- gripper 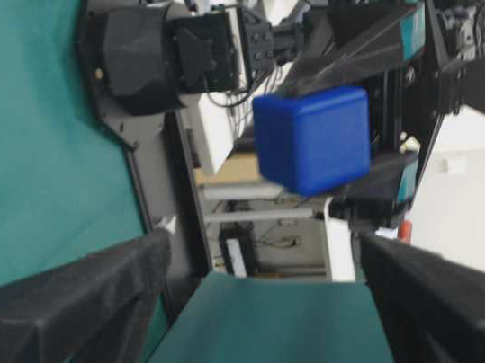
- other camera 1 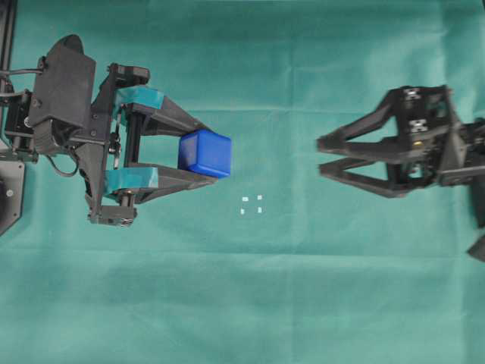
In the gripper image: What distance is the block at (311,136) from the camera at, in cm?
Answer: 25.5 cm.
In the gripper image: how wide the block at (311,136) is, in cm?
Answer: 5.4 cm.
